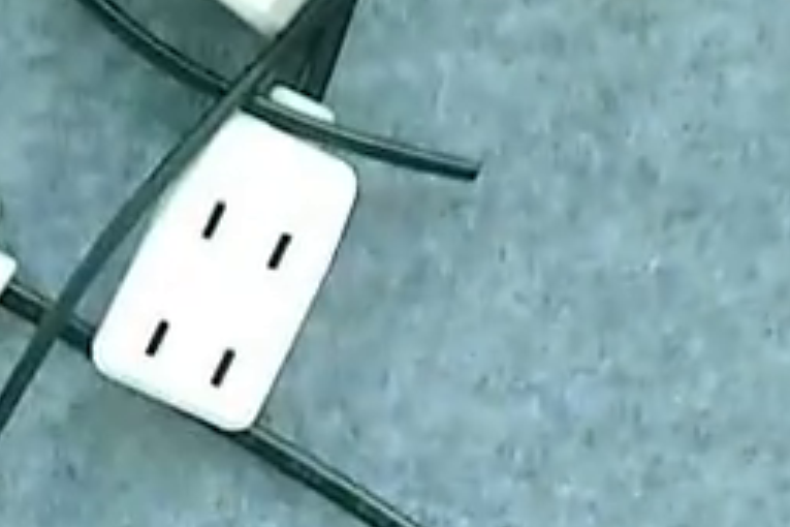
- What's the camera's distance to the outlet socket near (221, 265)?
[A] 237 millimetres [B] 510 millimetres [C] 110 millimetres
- A
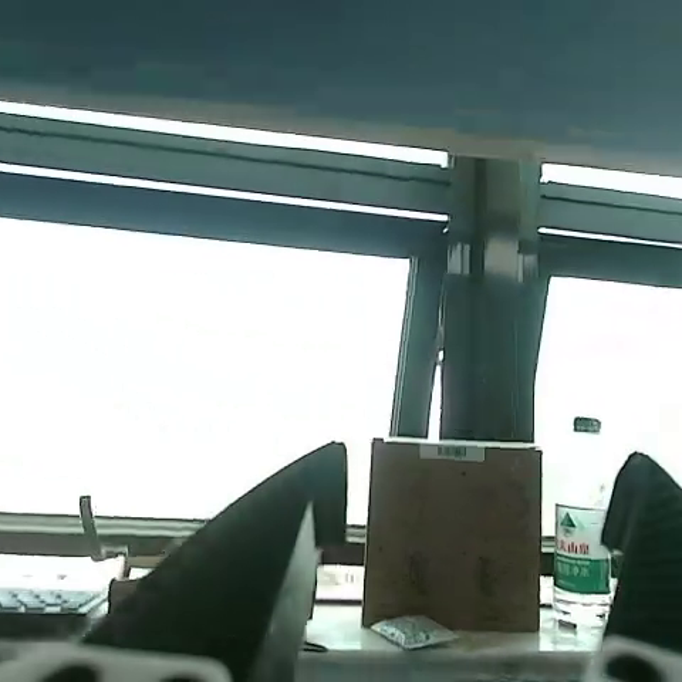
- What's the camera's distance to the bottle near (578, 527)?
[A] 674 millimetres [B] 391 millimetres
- A
